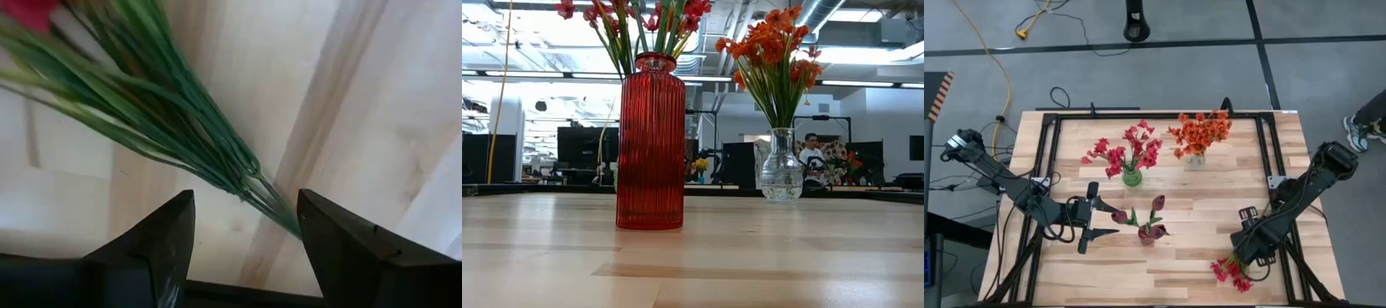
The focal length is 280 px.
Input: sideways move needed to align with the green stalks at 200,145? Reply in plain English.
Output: I'd say 2.1 centimetres left.
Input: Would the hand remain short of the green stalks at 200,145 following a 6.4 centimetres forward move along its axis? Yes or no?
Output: no
